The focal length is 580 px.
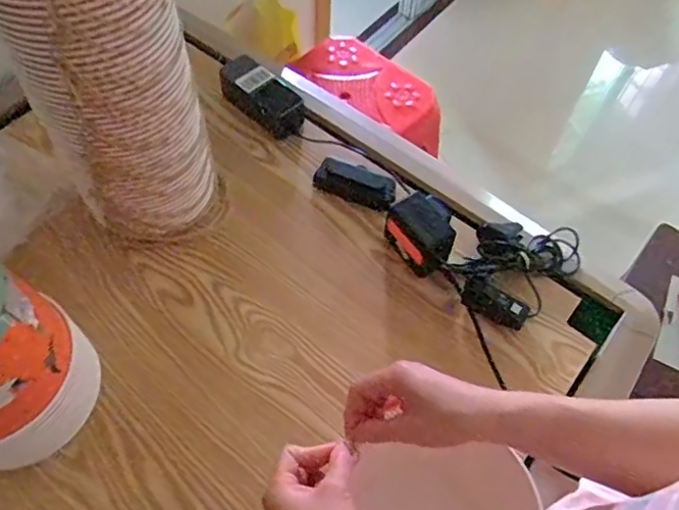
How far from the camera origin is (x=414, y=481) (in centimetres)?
60.6

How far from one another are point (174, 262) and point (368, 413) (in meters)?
0.36

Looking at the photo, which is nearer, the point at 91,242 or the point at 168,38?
the point at 168,38

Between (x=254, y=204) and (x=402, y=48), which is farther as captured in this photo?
(x=402, y=48)

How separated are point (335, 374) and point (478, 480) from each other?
0.19 metres

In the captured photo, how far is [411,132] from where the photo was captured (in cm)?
115.9

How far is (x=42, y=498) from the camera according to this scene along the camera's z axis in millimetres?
578

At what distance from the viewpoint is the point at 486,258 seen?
70.9 centimetres

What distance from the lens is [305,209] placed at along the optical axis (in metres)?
0.78

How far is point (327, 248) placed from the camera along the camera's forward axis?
0.75 meters

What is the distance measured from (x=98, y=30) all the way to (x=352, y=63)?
77.4cm

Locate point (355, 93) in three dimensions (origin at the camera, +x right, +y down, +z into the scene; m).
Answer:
(0.031, -0.322, 1.160)

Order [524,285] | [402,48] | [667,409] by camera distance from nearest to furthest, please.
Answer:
[667,409] → [524,285] → [402,48]

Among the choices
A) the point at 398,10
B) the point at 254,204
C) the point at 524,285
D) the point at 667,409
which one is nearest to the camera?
the point at 667,409

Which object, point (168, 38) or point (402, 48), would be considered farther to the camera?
point (402, 48)

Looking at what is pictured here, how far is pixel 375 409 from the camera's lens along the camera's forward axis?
47.2 cm

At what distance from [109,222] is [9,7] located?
31.1cm

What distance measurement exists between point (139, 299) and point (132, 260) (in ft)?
0.18

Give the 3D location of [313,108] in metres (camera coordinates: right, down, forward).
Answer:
(-0.039, -0.218, 0.870)

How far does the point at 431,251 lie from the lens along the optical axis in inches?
27.50

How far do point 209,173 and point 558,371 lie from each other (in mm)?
485

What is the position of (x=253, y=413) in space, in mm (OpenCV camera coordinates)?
(-93, 171, 629)

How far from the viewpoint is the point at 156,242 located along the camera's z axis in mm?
740
